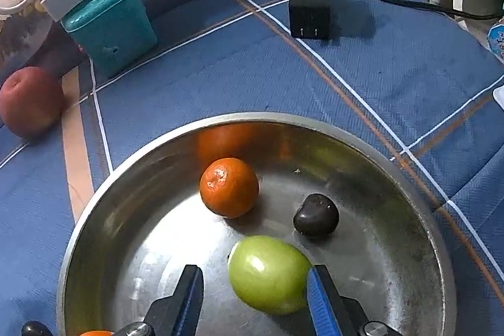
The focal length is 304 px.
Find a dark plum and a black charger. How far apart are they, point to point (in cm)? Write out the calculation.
Dark plum: at (316, 215), depth ~ 17.1 cm
Black charger: at (309, 9), depth ~ 22.8 cm
Difference across the image ~ 17.7 cm
Depth difference = 22.8 - 17.1 = 5.7 cm
Straight-line distance = sqrt(difference across the image**2 + depth difference**2) = sqrt(17.7**2 + 5.7**2) = 18.6 cm
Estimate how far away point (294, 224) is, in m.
0.18
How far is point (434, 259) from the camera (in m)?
0.14
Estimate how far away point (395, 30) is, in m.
0.25
